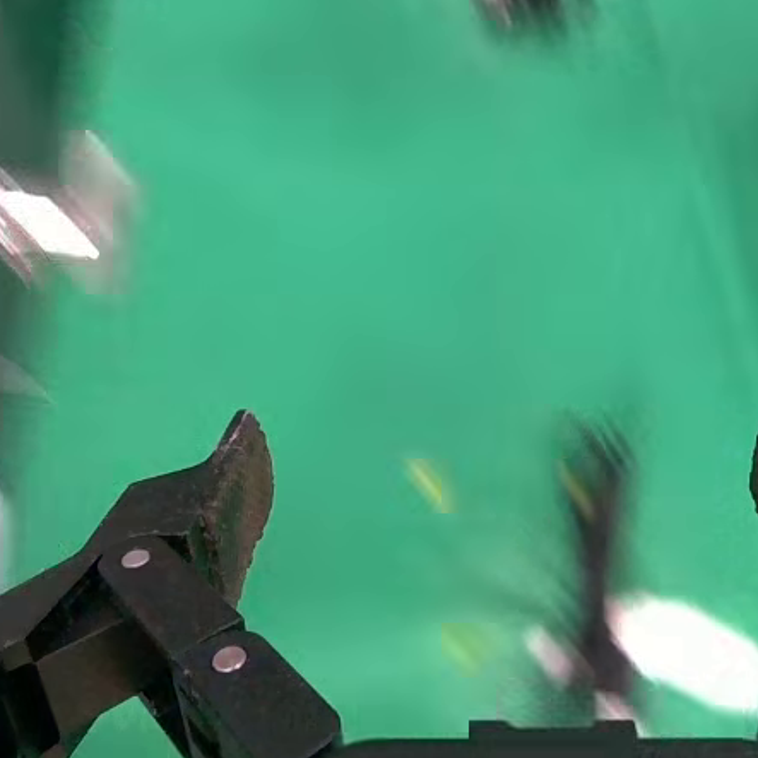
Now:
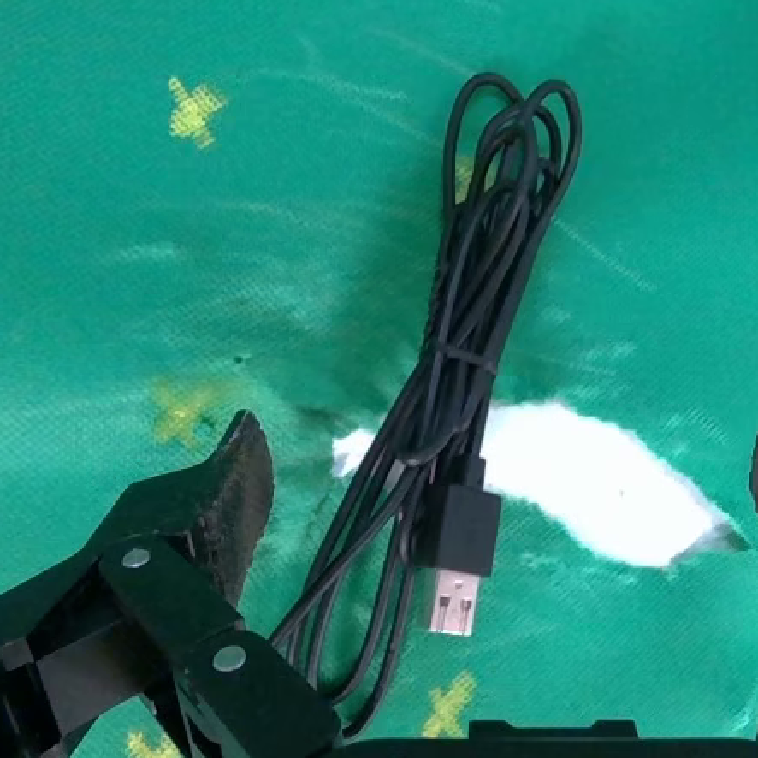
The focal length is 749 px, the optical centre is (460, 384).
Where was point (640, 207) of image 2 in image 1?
[661, 474]
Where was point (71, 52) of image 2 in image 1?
[351, 459]
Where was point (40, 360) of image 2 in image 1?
[362, 622]
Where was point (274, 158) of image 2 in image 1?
[458, 491]
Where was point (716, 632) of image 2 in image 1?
out of view
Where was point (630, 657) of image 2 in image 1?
hidden
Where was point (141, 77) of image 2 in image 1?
[386, 464]
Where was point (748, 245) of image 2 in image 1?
[731, 482]
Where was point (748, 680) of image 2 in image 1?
out of view
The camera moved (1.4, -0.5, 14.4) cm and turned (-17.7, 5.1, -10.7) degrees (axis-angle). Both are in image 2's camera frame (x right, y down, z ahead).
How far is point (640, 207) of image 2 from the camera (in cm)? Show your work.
In image 1: (661, 474)
Lens distortion: small
With the camera's turn undone = (661, 474) rotated by (17.7, -5.1, 10.7) degrees = (593, 272)
Disparity in y = 272 - 207 = 65 px
Pixels from centre = 272 - 384 = -112 px
Depth = (focal length × move down - pixels from centre × move ahead) / disparity = (749 × (-0.5) - (-112) × 14.4) / 65 = (-374.5 - (-1612.8)) / 65 = 1238.3 / 65 = 19.1 cm
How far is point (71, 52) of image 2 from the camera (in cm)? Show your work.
In image 1: (351, 459)
Lens distortion: small
With the camera's turn undone = (351, 459) rotated by (17.7, -5.1, 10.7) degrees = (288, 196)
Disparity in x = 288 - 71 = 217 px
Pixels from centre = 288 - 460 = -172 px
Depth = (focal length × move right - pixels from centre × move ahead) / disparity = (749 × 1.4 - (-172) × 14.4) / 217 = (1048.6 - (-2476.8)) / 217 = 3525.4 / 217 = 16.2 cm
